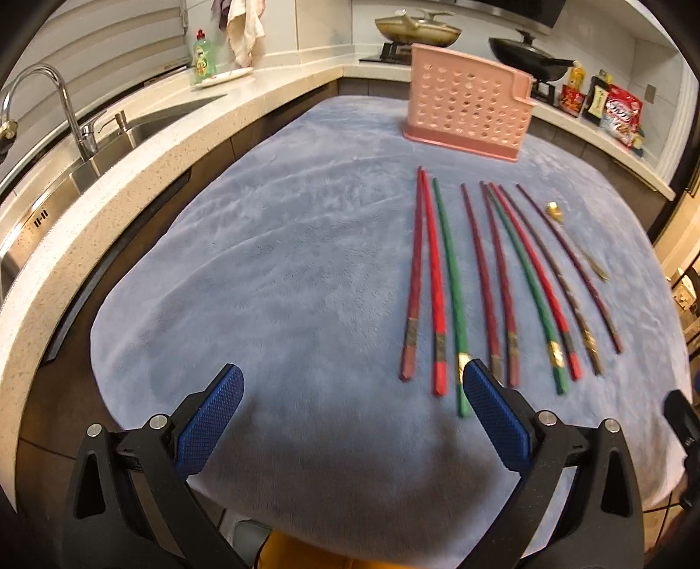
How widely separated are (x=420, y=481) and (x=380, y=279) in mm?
135

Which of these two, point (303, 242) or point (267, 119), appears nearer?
point (303, 242)

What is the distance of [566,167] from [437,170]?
0.33 meters

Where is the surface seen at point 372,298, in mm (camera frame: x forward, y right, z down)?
(182, 15, 9)

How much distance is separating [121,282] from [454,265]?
0.29 metres

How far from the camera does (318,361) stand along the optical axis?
15.6 cm

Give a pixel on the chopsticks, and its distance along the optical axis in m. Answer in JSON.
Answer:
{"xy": [503, 280], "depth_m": 0.189}

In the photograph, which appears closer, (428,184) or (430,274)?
(430,274)

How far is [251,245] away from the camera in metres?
0.21

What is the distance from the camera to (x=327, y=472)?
0.12 m

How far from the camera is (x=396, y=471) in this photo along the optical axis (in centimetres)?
11.7

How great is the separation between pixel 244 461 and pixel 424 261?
0.18m

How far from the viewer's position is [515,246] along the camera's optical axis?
21.5 cm

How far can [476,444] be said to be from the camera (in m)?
0.12

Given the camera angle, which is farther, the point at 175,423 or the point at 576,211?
the point at 576,211

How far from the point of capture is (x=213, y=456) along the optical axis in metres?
0.12

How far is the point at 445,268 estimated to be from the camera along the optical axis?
19.9cm

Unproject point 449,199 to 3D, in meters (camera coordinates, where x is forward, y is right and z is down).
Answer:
(0.253, 0.101, -0.087)
